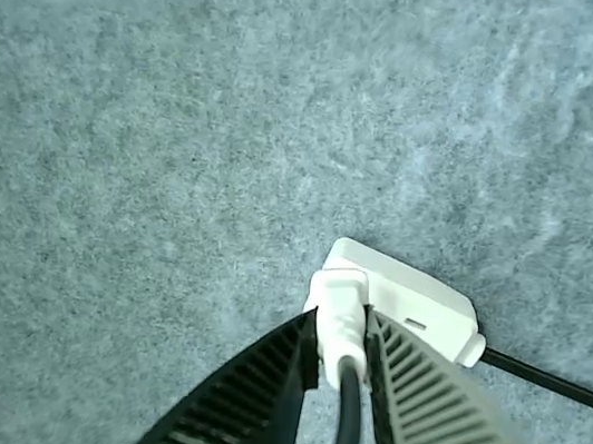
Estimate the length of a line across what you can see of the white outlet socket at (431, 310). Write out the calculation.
Actual size ~ 5.6 cm
Endpoints: (335, 244), (483, 346)
Size in the image = sqrt((483 - 335)**2 + (346 - 244)**2) = 180 px
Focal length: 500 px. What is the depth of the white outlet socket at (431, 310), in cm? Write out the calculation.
Distance from the camera = focal length * actual size / size in the image = 500 * 5.6 / 180 = 15.6 cm
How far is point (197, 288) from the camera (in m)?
0.18
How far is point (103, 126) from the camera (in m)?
0.16
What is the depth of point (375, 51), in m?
0.14
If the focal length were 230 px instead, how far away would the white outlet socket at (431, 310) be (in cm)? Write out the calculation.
Distance from the camera = focal length * actual size / size in the image = 230 * 5.6 / 180 = 7.2 cm
